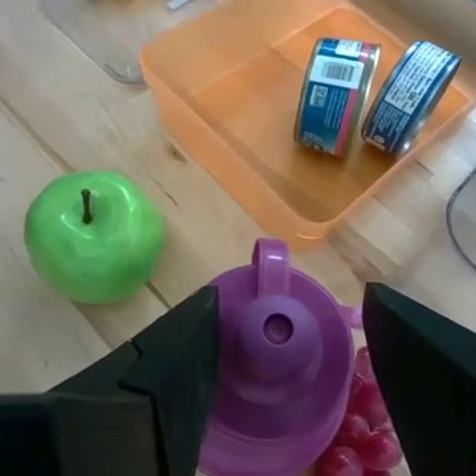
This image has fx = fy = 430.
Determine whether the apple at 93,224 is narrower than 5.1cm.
No
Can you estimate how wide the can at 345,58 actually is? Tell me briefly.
Somewhere near 4.3cm.
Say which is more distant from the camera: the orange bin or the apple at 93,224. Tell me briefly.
That's the orange bin.
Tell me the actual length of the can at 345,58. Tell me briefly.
I'd say 7.8cm.
